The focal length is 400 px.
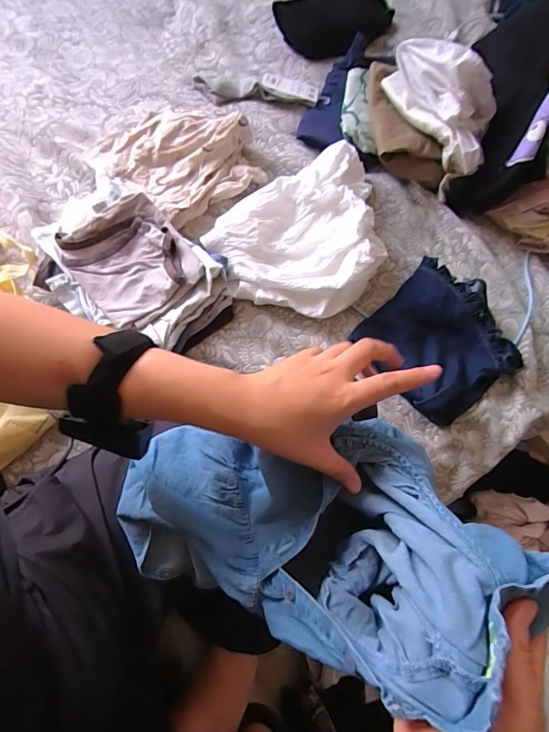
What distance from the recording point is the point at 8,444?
0.524 m

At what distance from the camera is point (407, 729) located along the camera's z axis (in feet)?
0.735

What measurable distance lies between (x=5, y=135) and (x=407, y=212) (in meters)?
0.727

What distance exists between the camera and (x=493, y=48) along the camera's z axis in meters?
0.688

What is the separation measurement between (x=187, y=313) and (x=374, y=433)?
33.2cm

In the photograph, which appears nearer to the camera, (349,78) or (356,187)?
(356,187)

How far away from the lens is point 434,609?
0.759 feet

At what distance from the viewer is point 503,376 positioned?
60.8 cm

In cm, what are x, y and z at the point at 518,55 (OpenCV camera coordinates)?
(38.5, -48.8, 63.7)

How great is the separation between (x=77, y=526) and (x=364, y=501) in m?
0.277

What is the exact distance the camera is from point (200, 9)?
863 mm

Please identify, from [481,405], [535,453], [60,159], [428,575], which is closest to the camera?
[428,575]

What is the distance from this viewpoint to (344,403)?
31.0cm

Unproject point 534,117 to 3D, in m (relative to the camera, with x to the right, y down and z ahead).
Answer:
(0.383, -0.365, 0.592)

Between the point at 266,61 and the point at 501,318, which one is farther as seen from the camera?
the point at 266,61

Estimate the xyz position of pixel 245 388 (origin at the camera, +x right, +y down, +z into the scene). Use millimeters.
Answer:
(-21, 17, 301)

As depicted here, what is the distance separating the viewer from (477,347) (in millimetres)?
593

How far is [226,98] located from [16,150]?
0.389 m

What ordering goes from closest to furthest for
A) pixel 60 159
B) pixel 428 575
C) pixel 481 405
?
pixel 428 575 < pixel 481 405 < pixel 60 159

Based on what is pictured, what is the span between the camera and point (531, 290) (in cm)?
63.7

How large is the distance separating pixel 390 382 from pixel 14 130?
0.825 m

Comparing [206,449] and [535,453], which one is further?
[535,453]

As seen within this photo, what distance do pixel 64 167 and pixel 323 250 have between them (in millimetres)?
478
